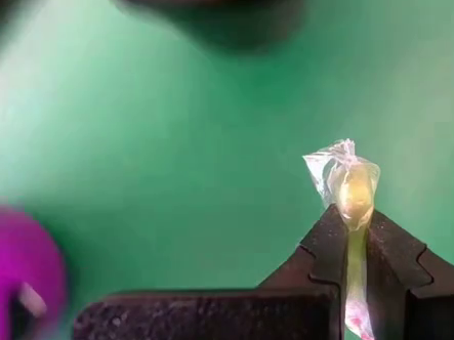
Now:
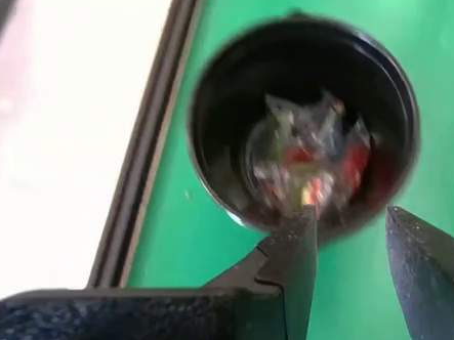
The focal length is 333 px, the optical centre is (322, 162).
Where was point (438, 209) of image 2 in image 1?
[359, 98]
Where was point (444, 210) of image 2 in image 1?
[365, 103]
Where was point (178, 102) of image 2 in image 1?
out of view
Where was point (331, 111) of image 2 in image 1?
out of view
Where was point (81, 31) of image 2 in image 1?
out of view
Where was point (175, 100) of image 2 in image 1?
out of view
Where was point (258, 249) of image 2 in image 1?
on the gripper
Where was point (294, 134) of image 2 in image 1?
out of view
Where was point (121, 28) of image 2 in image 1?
out of view
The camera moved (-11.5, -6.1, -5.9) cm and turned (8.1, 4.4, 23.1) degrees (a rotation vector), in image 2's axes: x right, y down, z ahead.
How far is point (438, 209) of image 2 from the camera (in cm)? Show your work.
In image 1: (359, 98)
Lens distortion: small
With the camera's turn undone = (359, 98) rotated by (-8.1, -4.4, -23.1) degrees = (315, 141)
Disparity in x = 315 - 438 = -123 px
Pixels from centre = 315 - 322 = -7 px
Depth = (focal length * move right - pixels from centre * move ahead) / disparity = (333 * (-11.5) - (-7) * (-5.9)) / (-123) = (-3829.5 - 41.3) / (-123) = -3870.8 / (-123) = 31.5 cm
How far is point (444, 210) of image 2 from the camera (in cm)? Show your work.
In image 1: (365, 103)
Lens distortion: small
With the camera's turn undone = (365, 103) rotated by (-8.1, -4.4, -23.1) degrees = (323, 143)
Disparity in x = 323 - 444 = -121 px
Pixels from centre = 323 - 322 = 1 px
Depth = (focal length * move right - pixels from centre * move ahead) / disparity = (333 * (-11.5) - 1 * (-5.9)) / (-121) = (-3829.5 - (-5.9)) / (-121) = -3823.6 / (-121) = 31.6 cm
